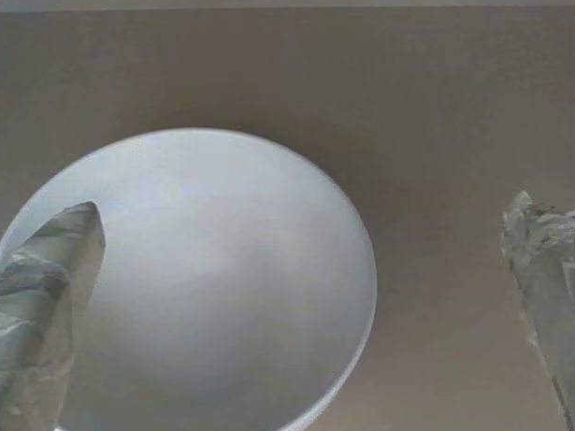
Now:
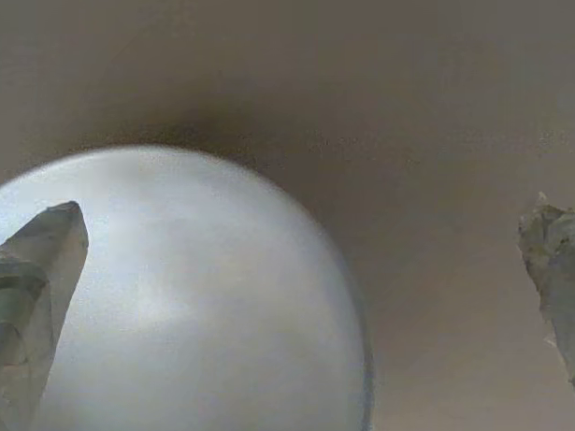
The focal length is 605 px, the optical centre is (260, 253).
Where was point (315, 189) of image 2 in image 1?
hidden
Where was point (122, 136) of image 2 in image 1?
hidden
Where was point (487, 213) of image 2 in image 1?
[464, 233]
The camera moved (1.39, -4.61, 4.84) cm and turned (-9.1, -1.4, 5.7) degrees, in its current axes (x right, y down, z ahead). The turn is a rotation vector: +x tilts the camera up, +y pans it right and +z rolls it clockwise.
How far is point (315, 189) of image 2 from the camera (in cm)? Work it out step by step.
Same point in image 1: hidden, so can't triangulate
Depth: about 22.3 cm
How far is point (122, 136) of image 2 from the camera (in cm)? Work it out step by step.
Same point in image 1: hidden, so can't triangulate
Depth: about 23.9 cm
